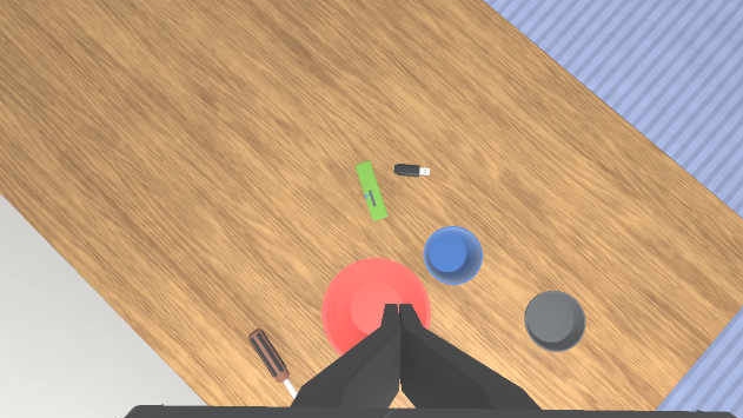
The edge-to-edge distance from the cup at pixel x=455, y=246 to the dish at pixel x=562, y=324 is 7.4 cm.
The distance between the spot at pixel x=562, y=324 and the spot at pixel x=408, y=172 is 24.8 cm.
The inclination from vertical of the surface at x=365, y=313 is 90°.
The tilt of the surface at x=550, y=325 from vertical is 90°.
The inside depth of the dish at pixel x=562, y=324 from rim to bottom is 1.6 cm.
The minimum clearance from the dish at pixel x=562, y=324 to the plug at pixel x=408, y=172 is 18.2 cm.
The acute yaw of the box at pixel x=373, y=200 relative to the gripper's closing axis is 71°.
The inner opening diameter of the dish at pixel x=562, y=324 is 6.3 cm.
